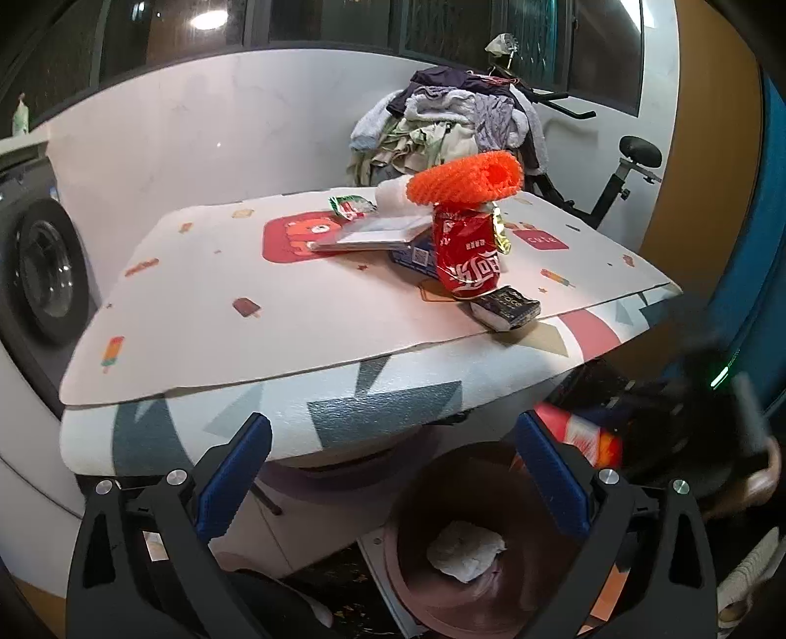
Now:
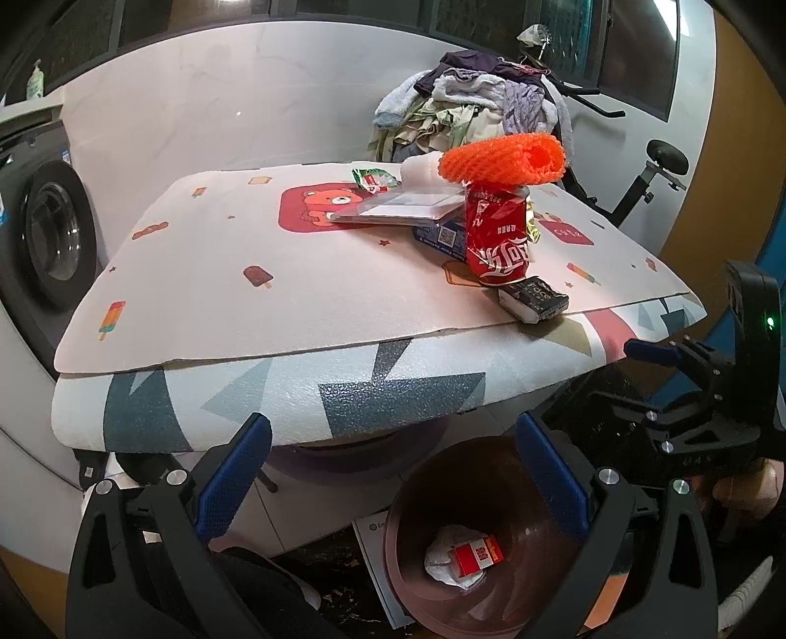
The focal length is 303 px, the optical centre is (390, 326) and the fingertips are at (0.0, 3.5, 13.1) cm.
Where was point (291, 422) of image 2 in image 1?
[285, 438]
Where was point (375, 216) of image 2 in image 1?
[352, 242]
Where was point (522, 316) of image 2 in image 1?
[494, 325]
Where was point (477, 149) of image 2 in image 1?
[438, 173]
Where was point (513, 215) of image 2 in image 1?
[480, 230]
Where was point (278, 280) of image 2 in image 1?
[265, 310]
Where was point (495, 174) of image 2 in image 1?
[456, 195]
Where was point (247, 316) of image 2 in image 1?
[238, 345]
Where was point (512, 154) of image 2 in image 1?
[468, 175]
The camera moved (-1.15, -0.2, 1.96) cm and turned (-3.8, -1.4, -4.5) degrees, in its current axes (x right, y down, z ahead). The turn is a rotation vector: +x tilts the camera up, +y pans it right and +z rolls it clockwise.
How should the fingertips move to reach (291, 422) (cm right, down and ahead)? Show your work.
Match in image 1: (285, 438)
Lens distortion: too large to triangulate
Depth by eye ~ 17.6 cm
Right of the camera ~ -6.2 cm
Down from the camera ~ 6.0 cm
From the fingertips = (right, down, depth) - fingertips = (-6.2, 6.0, 17.6) - (0.0, 3.5, 13.1) = (-6.2, 2.5, 4.5) cm
Would closing now pinch that exact spot? no
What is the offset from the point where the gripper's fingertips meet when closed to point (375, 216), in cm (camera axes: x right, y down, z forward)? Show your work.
Match in image 1: (352, 242)
Lens distortion: small
With the camera's turn undone = (352, 242) rotated by (3.8, 1.4, 4.5) degrees = (366, 218)
Disparity in x = 366 - 375 = -9 px, too small to triangulate
Depth by eye ~ 30.9 cm
Right of the camera ~ -1.6 cm
Down from the camera ~ -11.9 cm
From the fingertips = (right, down, depth) - fingertips = (-1.6, -11.9, 30.9) - (0.0, 3.5, 13.1) = (-1.6, -15.4, 17.8) cm
Would closing now pinch that exact spot? no
